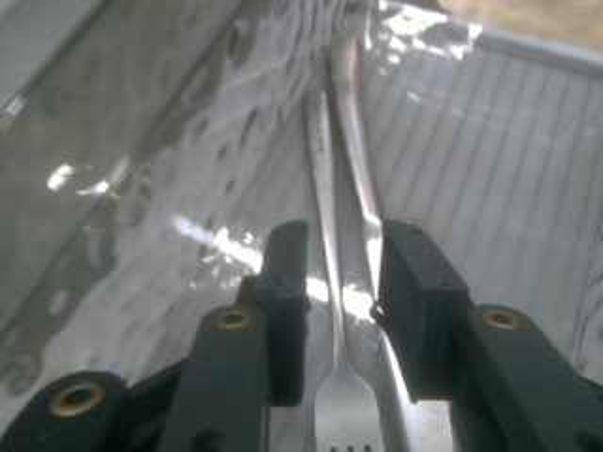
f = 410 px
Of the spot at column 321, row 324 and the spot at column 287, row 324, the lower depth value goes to the spot at column 287, row 324.
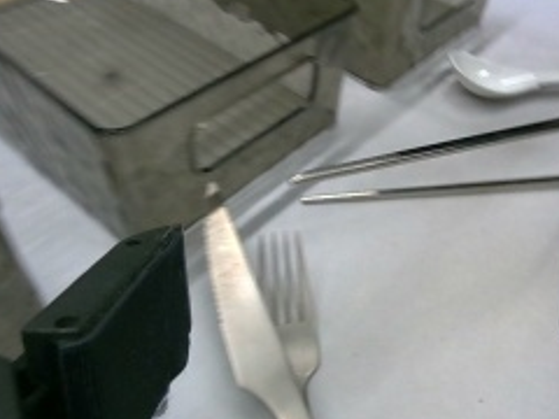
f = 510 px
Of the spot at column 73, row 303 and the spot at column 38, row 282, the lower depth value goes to the spot at column 73, row 303.
